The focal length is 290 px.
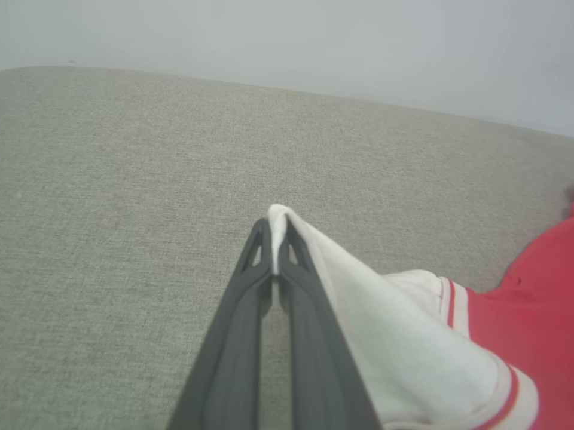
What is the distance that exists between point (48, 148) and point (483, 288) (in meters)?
0.360

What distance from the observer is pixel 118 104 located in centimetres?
30.2

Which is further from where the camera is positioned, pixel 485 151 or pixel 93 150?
pixel 485 151

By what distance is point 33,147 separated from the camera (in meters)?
0.238

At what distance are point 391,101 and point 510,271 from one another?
1.518ft

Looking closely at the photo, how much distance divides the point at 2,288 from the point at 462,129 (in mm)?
475

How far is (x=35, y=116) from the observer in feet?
0.890

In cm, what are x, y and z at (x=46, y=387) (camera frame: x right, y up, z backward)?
(-11.4, -8.2, -13.5)

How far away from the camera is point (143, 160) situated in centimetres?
24.2

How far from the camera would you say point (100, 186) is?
0.217 m

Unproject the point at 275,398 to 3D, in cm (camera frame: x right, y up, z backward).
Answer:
(-0.6, -9.2, -14.7)

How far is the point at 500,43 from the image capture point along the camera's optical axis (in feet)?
1.665

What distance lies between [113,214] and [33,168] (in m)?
0.090

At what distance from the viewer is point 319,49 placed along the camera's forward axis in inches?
20.23

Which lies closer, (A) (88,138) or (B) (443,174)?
(A) (88,138)

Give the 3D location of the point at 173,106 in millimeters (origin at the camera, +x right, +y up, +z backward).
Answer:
(-124, 119, -313)

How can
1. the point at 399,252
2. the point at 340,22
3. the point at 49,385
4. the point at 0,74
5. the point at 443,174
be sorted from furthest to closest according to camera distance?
1. the point at 340,22
2. the point at 0,74
3. the point at 443,174
4. the point at 399,252
5. the point at 49,385

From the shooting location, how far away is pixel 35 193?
204 millimetres

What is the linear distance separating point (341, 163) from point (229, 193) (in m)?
0.113

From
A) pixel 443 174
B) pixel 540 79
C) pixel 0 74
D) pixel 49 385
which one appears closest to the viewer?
pixel 49 385

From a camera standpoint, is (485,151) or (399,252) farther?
(485,151)

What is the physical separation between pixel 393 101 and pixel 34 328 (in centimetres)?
62.9

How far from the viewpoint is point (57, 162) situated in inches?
8.99
